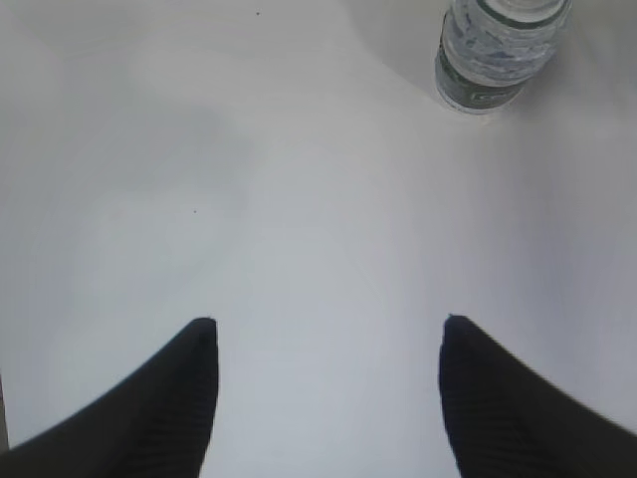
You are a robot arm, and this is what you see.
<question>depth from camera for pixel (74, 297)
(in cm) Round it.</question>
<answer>41</answer>
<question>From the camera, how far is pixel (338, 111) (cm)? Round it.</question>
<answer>37</answer>
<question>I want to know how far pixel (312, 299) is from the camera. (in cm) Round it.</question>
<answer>38</answer>
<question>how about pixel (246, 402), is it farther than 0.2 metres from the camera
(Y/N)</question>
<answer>Y</answer>
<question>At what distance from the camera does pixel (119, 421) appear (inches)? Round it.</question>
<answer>3</answer>
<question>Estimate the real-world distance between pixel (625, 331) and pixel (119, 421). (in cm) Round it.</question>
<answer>36</answer>
